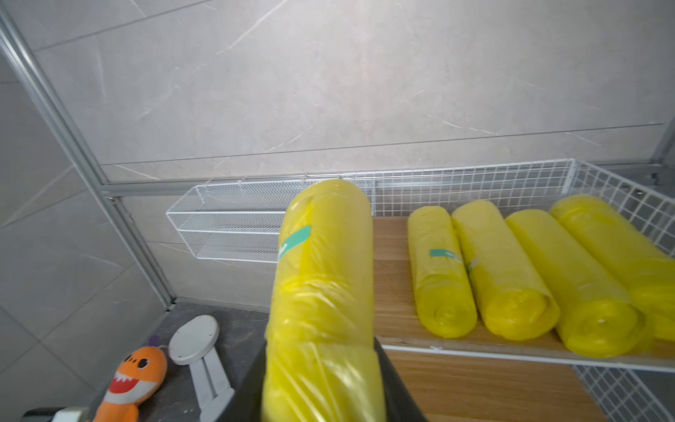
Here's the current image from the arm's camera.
If the teal sticker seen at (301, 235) stays put, does the longer roll seen at (601, 326) need a nudge closer to the camera or farther from the camera to meet it?
Closer.

Looking from the longer roll seen at (601, 326) in the image, is the teal sticker up or down?
Up.

Which side is the longer roll seen at (601, 326) on compared to the yellow roll seen at (444, 296) in the image, right or left?
Right.

Looking at the yellow roll seen at (444, 296), would the teal sticker have to come closer to the camera or go farther from it to end up there?
Farther.

